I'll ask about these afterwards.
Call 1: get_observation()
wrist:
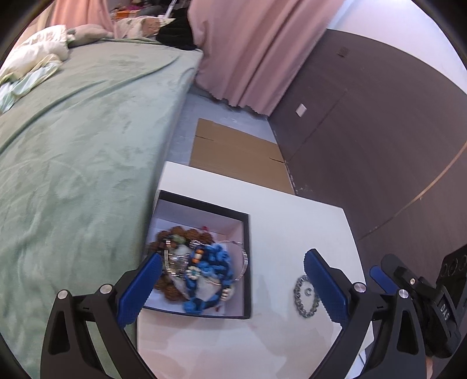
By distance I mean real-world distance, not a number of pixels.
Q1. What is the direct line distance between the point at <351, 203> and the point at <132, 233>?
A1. 86.6 centimetres

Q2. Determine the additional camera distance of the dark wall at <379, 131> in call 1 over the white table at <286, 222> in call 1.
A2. 27.1 centimetres

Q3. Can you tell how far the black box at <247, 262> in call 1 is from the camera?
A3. 17.3 centimetres

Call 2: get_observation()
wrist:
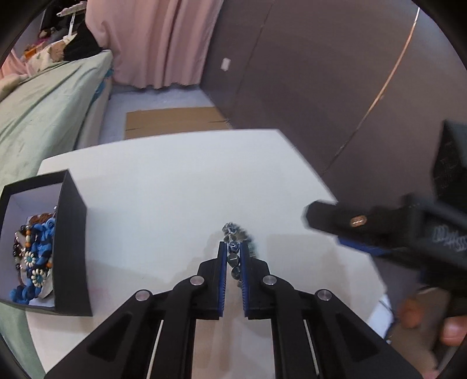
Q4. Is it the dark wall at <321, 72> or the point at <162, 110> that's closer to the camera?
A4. The dark wall at <321, 72>

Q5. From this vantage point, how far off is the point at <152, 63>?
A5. 100.2 centimetres

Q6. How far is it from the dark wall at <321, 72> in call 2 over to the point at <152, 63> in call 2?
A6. 124.9 centimetres

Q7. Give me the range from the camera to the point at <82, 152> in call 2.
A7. 18.3 centimetres

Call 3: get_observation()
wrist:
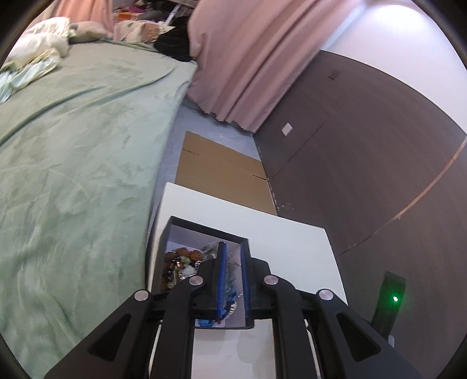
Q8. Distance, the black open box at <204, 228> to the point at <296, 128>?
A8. 125.8 centimetres

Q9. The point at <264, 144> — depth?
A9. 154.4 centimetres

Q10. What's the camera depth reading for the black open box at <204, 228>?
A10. 20.7 centimetres

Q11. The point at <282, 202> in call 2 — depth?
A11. 22.9 centimetres

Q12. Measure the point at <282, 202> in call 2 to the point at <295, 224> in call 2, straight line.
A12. 3.4 centimetres

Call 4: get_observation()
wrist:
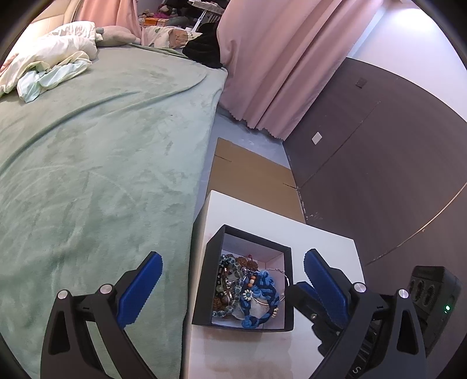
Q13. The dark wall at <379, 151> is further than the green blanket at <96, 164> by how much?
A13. 46.9 centimetres

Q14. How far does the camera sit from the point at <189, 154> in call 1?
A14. 95.8 centimetres

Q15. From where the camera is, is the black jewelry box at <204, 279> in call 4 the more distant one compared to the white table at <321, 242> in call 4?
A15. No

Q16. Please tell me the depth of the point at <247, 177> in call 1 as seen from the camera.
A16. 104.0 centimetres

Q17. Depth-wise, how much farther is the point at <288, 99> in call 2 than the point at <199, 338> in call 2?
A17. 56.4 centimetres

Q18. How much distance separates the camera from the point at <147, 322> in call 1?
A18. 14.0 centimetres

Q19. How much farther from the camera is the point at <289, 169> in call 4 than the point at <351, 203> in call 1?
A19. 77.7 centimetres

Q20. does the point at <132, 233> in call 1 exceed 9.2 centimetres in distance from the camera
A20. Yes

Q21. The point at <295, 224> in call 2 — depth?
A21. 21.4 centimetres

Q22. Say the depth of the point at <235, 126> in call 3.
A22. 170.5 centimetres

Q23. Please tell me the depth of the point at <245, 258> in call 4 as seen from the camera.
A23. 25.3 centimetres

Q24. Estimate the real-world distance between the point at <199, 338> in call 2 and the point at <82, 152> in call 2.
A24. 27.0 centimetres

